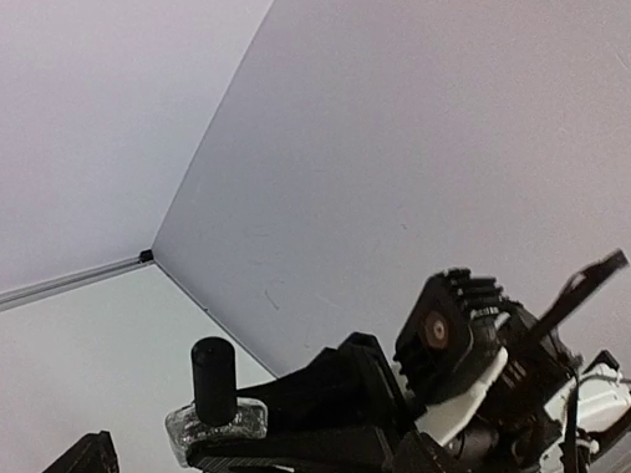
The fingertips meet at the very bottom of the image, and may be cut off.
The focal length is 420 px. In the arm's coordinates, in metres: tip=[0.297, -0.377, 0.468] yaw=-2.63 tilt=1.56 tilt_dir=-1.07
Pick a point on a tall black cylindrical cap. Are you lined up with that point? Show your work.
Tall black cylindrical cap: pixel (212, 354)
Spot straight below the gripper: below the picture
Error right in the picture ≈ -0.012 m
Error up in the picture ≈ 0.044 m
Picture right, in the arm's axes = (cos(yaw), sin(yaw)) = (cos(-2.63), sin(-2.63)) = (-0.872, -0.490)
Picture up, in the arm's axes = (-sin(yaw), cos(yaw)) = (0.490, -0.872)
Move = error right × picture right + error up × picture up = -0.012 × (-0.872, -0.490) + 0.044 × (0.490, -0.872) = (0.032, -0.032) m
Target = tip + move = (0.297, -0.377) + (0.032, -0.032) = (0.329, -0.409) m
Length of the move = √(0.032² + (-0.032)²) = 0.045 m
Lined up (within 0.02 m)? 0.045 ≥ 0.02, so no
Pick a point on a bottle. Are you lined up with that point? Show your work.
Bottle: pixel (217, 416)
Spot straight below the gripper: below the picture
Error right in the picture ≈ 0.002 m
Error up in the picture ≈ 0.040 m
Picture right, in the arm's axes = (cos(yaw), sin(yaw)) = (cos(-2.63), sin(-2.63)) = (-0.872, -0.490)
Picture up, in the arm's axes = (-sin(yaw), cos(yaw)) = (0.490, -0.872)
Move = error right × picture right + error up × picture up = 0.002 × (-0.872, -0.490) + 0.040 × (0.490, -0.872) = (0.018, -0.036) m
Target = tip + move = (0.297, -0.377) + (0.018, -0.036) = (0.315, -0.413) m
Length of the move = √(0.018² + (-0.036)²) = 0.040 m
Lined up (within 0.02 m)? 0.040 ≥ 0.02, so no
